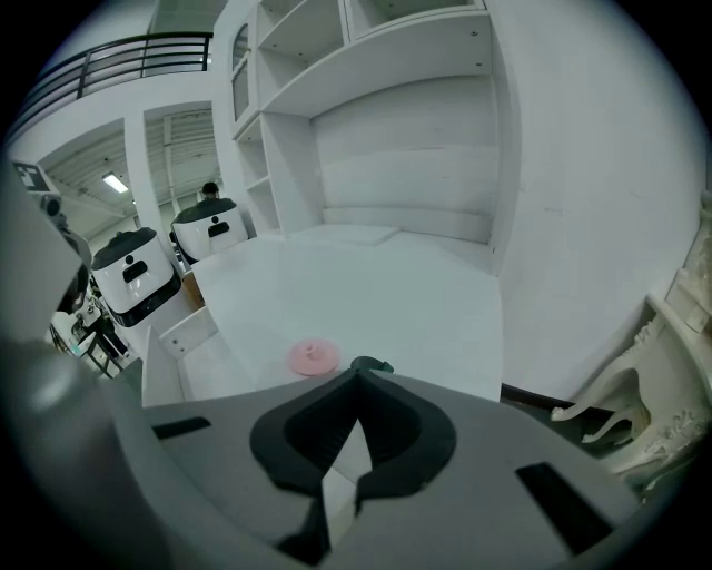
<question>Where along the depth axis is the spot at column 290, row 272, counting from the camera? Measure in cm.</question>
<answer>Close to 36.5 centimetres.</answer>
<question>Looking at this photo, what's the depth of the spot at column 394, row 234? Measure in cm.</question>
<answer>Roughly 53.9 centimetres from the viewpoint.</answer>
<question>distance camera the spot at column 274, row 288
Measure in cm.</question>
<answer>About 31.0 centimetres from the camera.</answer>
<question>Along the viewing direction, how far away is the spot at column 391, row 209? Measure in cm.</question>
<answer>Somewhere near 56.9 centimetres.</answer>
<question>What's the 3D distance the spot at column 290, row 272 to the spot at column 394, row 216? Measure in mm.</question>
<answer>414 millimetres or so.</answer>
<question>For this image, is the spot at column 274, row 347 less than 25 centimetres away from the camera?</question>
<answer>yes</answer>
